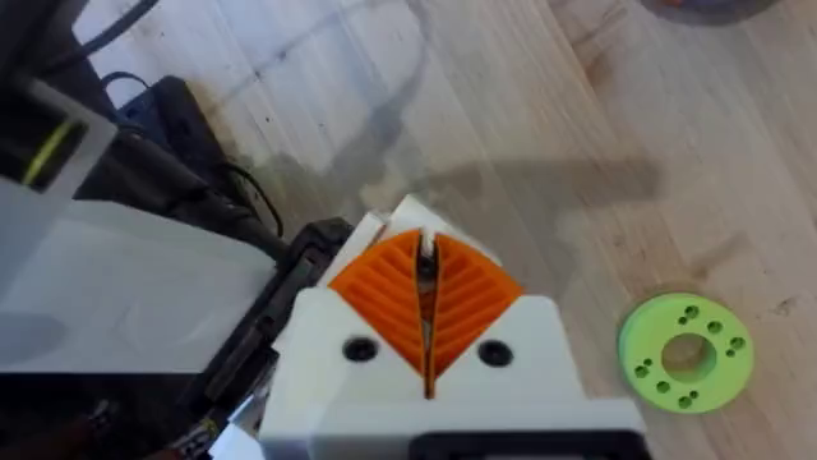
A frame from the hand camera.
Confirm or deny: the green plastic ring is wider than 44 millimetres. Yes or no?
yes
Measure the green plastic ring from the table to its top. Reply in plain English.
The green plastic ring rises 20 millimetres from the table.
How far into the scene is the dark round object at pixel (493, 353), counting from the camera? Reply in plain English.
Measured from the camera, the dark round object at pixel (493, 353) is 96 millimetres away.
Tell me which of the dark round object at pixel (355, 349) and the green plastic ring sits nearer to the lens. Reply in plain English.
When the dark round object at pixel (355, 349) and the green plastic ring are compared by distance to the camera, the closer is the dark round object.
